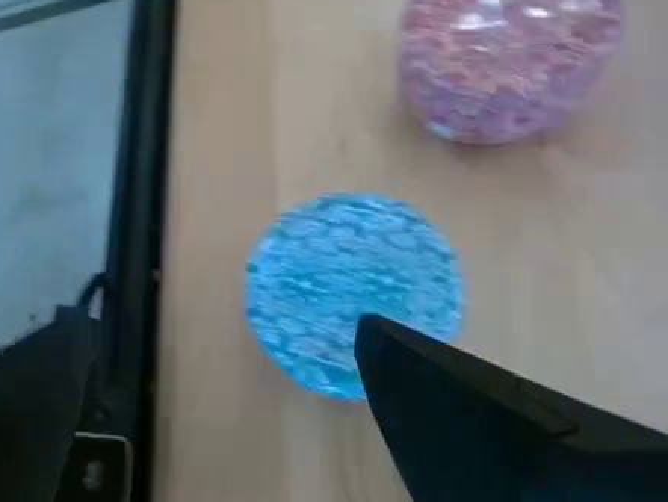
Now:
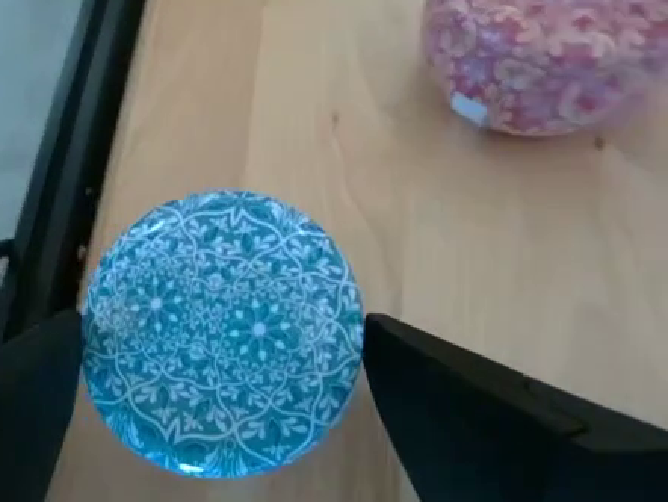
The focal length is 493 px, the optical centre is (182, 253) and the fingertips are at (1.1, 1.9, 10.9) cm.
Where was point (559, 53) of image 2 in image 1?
[494, 91]
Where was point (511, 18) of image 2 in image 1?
[457, 71]
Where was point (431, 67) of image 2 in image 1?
[407, 103]
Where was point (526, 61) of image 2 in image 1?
[473, 98]
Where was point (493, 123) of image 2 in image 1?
[459, 137]
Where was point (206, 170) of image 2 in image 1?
[246, 198]
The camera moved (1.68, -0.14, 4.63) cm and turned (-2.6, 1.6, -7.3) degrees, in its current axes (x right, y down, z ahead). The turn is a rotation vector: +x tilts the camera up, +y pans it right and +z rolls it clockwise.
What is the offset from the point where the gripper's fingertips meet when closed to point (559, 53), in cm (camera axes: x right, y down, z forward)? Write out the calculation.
Same point in image 1: (494, 91)
Lens distortion: small
Without the rotation = (494, 91) rotated by (2.6, -1.6, 7.3) degrees = (499, 109)
Shift in x = 499 − 559 = -60 px
Pixels from centre = 499 − 182 = 317 px
Depth = (focal length × move right − pixels from centre × move ahead) ÷ shift = (493 × 1.68 − 317 × 4.63) ÷ (-60) = (828.24 − 1467.71) ÷ (-60) = -639.47 ÷ (-60) = 10.7 cm
Right of the camera = (x − centre x) × depth ÷ focal length = (559 − 182) × 10.7 ÷ 493 = 8.2 cm
Down from the camera = (y − centre y) × depth ÷ focal length = (53 − 253) × 10.7 ÷ 493 = -4.3 cm
From the fingertips = (right, down, depth) − fingertips = (8.2, -4.3, 10.7) − (1.1, 1.9, 10.9) = (7.1, -6.2, -0.2) cm
Between the fingers? no
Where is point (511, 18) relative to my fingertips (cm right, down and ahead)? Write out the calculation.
Same point in image 1: (457, 71)
Lens distortion: small
Without the rotation = (457, 71) rotated by (2.6, -1.6, 7.3) degrees = (466, 84)
Shift in y = 84 − 18 = 66 px
Pixels from centre = 84 − 253 = -169 px
Depth = (focal length × move down − pixels from centre × move ahead) ÷ shift = (493 × (-0.14) − (-169) × 4.63) ÷ 66 = (-69.02 − (-782.47)) ÷ 66 = 713.45 ÷ 66 = 10.8 cm
Right of the camera = (x − centre x) × depth ÷ focal length = (511 − 182) × 10.8 ÷ 493 = 7.2 cm
Down from the camera = (y − centre y) × depth ÷ focal length = (18 − 253) × 10.8 ÷ 493 = -5.1 cm
From the fingertips = (right, down, depth) − fingertips = (7.2, -5.1, 10.8) − (1.1, 1.9, 10.9) = (6.1, -7.0, -0.1) cm
Between the fingers? no
